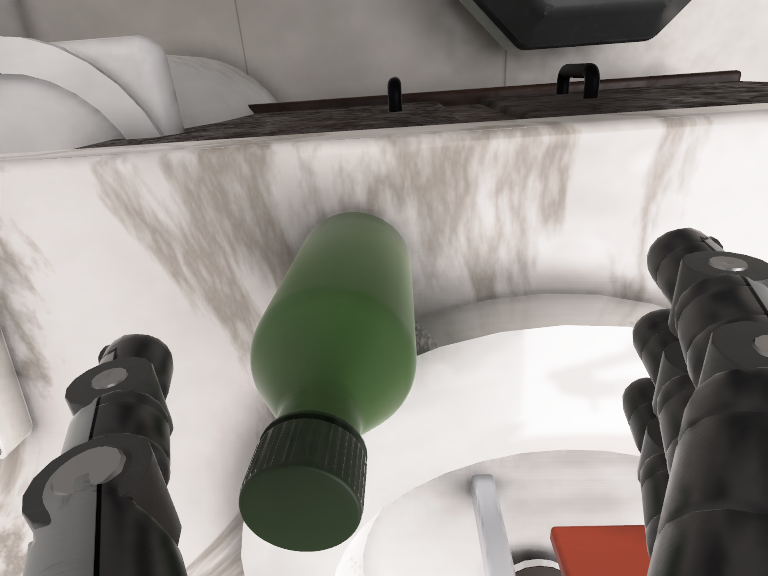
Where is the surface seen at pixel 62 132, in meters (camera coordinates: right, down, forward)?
(-0.393, -0.190, 0.567)

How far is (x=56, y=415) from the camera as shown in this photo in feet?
1.14

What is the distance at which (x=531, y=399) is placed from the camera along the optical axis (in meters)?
0.25

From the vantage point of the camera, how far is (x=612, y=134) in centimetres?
25.2

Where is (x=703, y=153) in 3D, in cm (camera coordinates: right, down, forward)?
(17.5, -7.4, 25.5)

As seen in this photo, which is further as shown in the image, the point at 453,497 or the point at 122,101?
the point at 122,101

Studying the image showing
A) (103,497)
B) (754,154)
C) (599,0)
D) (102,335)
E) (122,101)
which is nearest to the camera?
(103,497)

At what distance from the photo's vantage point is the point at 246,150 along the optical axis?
0.26 meters

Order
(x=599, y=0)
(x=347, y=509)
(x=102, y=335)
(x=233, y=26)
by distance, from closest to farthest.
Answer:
(x=347, y=509) < (x=102, y=335) < (x=599, y=0) < (x=233, y=26)

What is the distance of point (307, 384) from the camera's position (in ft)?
0.50

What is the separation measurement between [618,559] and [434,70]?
3.122 ft

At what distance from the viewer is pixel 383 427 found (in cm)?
27.1

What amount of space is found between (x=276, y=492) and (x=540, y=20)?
0.83m

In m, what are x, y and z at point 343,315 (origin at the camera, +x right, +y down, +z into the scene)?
(-0.015, 0.010, 0.167)

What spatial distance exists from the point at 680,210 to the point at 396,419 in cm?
20.4

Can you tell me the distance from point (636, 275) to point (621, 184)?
2.35 inches

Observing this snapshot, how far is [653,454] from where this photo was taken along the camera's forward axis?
0.12 metres

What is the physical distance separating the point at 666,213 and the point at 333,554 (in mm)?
299

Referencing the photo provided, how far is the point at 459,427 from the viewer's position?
26.1 centimetres

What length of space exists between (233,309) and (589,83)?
17.88 inches

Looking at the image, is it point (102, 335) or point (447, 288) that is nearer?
point (447, 288)

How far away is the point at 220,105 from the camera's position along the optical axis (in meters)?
0.74

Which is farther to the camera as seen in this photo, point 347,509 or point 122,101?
point 122,101
